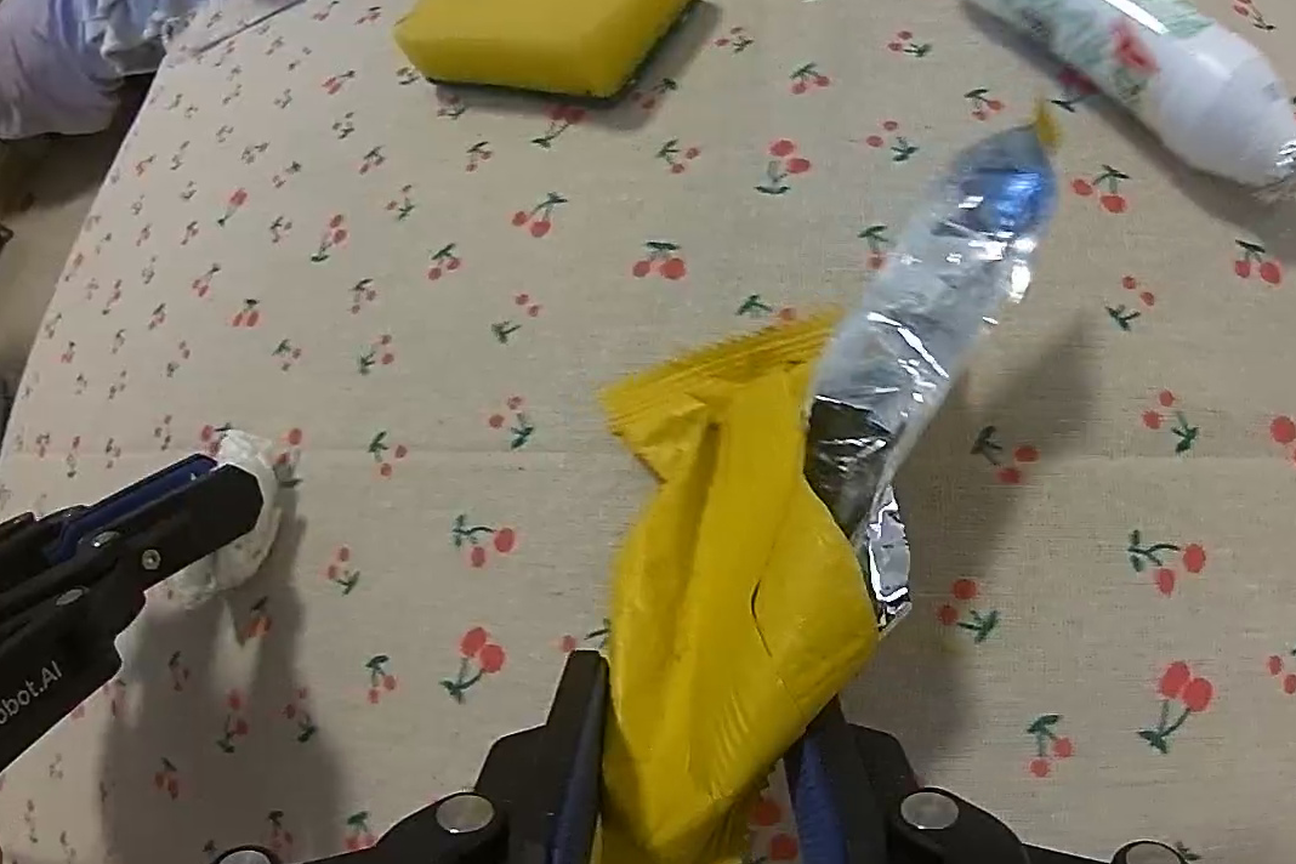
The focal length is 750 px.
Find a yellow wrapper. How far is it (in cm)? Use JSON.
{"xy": [742, 617], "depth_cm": 9.3}
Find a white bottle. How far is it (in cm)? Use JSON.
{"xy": [1200, 85], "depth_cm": 12.4}
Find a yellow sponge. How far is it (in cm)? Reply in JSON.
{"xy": [533, 9], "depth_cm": 18.7}
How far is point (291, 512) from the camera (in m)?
0.191
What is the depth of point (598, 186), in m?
0.195
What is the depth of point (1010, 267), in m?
0.099
